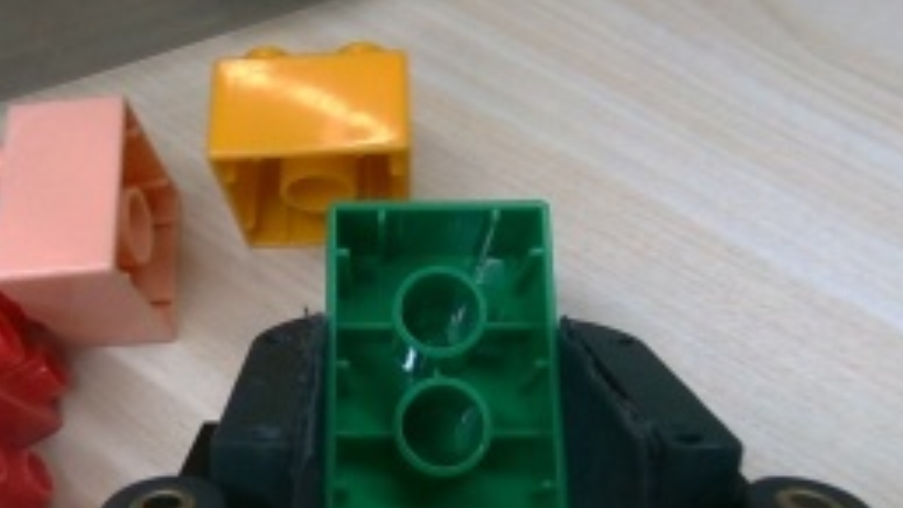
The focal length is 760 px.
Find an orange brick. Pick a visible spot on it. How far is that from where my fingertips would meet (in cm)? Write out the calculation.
Where the fingertips would meet: pixel (437, 373), depth ≈ 11.2 cm
Orange brick: pixel (313, 138), depth ≈ 11.8 cm
Forward = object depth - fingertip depth = 11.8 - 11.2 = 0.6 cm
Right of the fingertips ≈ -1.9 cm
Down from the fingertips ≈ -3.6 cm
Total distance = √(forward² + right² + down²) = √(0.6² + (-1.9)² + (-3.6)²) = 4.1 cm
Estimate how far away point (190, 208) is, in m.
0.151
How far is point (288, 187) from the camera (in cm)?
12.9
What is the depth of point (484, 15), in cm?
16.4
